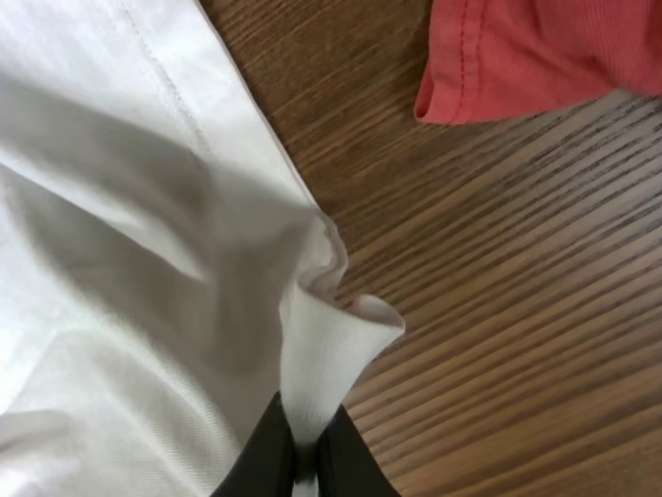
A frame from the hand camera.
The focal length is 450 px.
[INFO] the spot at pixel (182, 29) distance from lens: 12.9 centimeters.
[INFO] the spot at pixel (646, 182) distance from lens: 15.0 centimeters.
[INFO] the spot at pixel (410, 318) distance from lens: 17.1 centimeters.
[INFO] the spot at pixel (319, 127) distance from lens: 14.3 centimeters.
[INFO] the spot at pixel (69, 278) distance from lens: 15.7 centimeters.
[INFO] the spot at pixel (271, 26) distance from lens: 13.1 centimeters.
